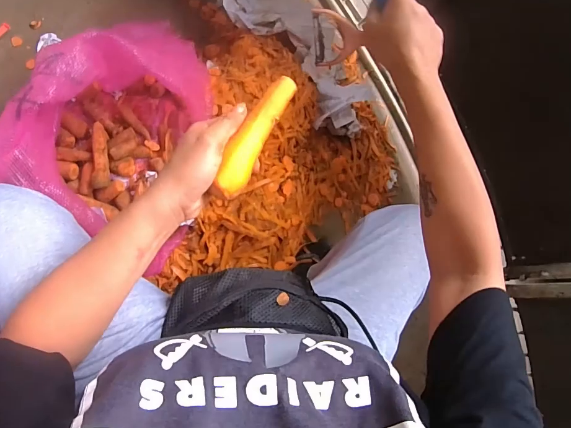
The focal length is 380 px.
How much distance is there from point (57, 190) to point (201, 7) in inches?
29.35

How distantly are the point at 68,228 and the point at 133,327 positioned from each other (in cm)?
13.1

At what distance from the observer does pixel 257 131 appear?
13.60 inches

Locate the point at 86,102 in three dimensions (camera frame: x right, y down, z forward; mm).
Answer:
(-462, -270, 784)

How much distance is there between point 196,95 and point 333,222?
1.785 feet

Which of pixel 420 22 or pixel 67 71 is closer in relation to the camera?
pixel 420 22

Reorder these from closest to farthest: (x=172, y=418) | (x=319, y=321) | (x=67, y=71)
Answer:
1. (x=172, y=418)
2. (x=319, y=321)
3. (x=67, y=71)

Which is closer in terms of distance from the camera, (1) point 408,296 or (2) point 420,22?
(2) point 420,22

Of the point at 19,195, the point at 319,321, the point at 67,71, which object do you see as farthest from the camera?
the point at 67,71

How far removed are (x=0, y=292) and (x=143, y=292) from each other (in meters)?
0.179

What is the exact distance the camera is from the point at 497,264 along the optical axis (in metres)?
0.326

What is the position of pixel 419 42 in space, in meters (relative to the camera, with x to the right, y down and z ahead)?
(0.146, -0.173, 0.348)

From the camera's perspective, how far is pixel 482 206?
332 mm

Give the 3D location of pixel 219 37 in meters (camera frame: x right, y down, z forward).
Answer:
(-0.170, -0.506, 0.994)

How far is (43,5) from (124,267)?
97.3cm

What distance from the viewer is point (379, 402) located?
0.237 metres

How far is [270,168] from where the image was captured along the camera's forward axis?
2.855ft

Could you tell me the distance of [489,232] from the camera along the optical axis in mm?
326

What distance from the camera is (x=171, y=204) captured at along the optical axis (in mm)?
315

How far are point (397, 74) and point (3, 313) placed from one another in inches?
18.48

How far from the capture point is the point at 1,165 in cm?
47.6

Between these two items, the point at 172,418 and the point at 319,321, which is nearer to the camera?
the point at 172,418

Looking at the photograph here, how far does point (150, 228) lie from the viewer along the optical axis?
0.311m
